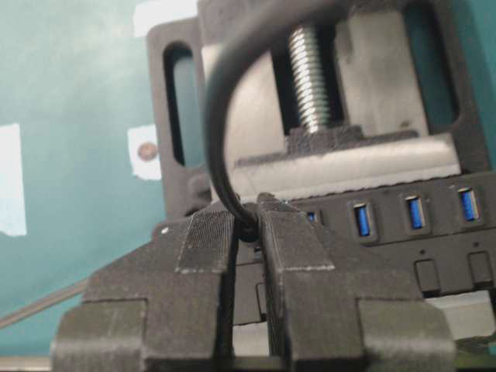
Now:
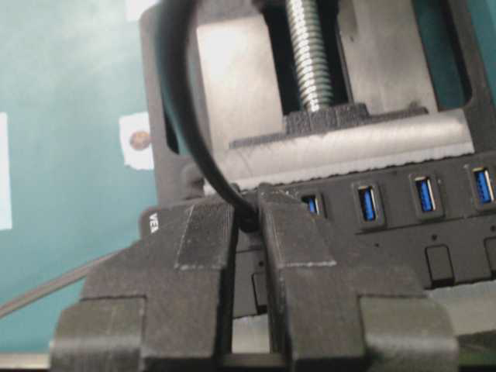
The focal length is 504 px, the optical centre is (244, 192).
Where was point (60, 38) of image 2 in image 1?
[70, 52]
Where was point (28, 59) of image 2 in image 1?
[39, 72]
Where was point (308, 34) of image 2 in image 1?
[308, 58]
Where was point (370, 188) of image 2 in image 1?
[365, 206]
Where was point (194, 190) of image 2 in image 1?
[200, 201]
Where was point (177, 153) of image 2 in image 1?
[183, 165]
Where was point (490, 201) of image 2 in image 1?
[474, 219]
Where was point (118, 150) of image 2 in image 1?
[127, 161]
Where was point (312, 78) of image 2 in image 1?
[311, 101]
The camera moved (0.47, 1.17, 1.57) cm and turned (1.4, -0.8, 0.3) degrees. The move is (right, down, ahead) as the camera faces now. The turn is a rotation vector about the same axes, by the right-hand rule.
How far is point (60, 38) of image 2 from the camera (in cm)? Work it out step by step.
Same point in image 1: (70, 52)
Lens distortion: small
With the camera's turn undone = (70, 52) rotated by (-1.4, 0.8, -0.3) degrees = (78, 67)
Parallax in y = 67 - 38 = 29 px
Pixels from centre = 67 - 192 = -125 px
Depth = (focal length * move down - pixels from centre * move ahead) / parallax = (504 * 1.17 - (-125) * 1.57) / 29 = (589.68 - (-196.25)) / 29 = 785.93 / 29 = 27.1 cm
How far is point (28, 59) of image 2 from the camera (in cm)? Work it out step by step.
Same point in image 1: (39, 72)
Lens distortion: small
With the camera's turn undone = (39, 72) rotated by (-1.4, 0.8, -0.3) degrees = (48, 87)
Parallax in y = 87 - 59 = 28 px
Pixels from centre = 87 - 192 = -105 px
Depth = (focal length * move down - pixels from centre * move ahead) / parallax = (504 * 1.17 - (-105) * 1.57) / 28 = (589.68 - (-164.85)) / 28 = 754.53 / 28 = 26.9 cm
